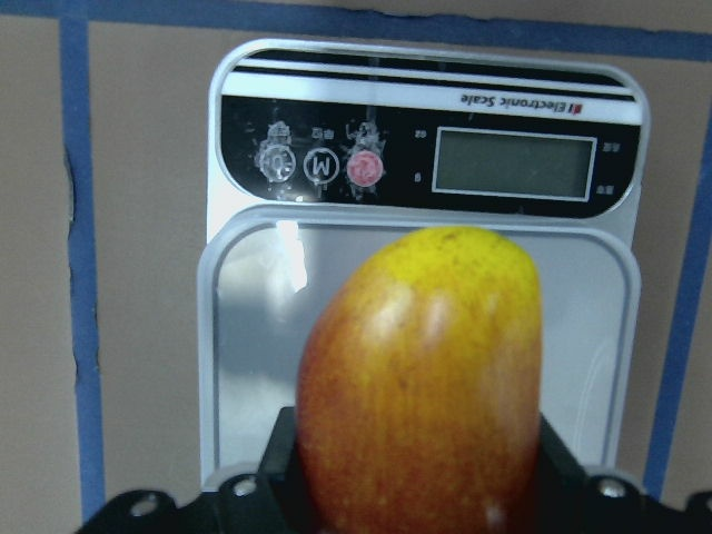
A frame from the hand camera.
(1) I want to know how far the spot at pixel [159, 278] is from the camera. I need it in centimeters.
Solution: Looks like 20.9 cm.
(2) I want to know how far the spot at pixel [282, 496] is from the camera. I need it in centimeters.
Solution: Looks like 11.3 cm.
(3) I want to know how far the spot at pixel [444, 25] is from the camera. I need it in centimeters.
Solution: Looks like 19.4 cm.
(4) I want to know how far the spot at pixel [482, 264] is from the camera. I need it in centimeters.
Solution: Looks like 12.6 cm.
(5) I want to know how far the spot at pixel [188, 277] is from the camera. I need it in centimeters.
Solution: Looks like 20.9 cm.
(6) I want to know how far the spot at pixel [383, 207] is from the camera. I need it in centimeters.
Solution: Looks like 18.9 cm.
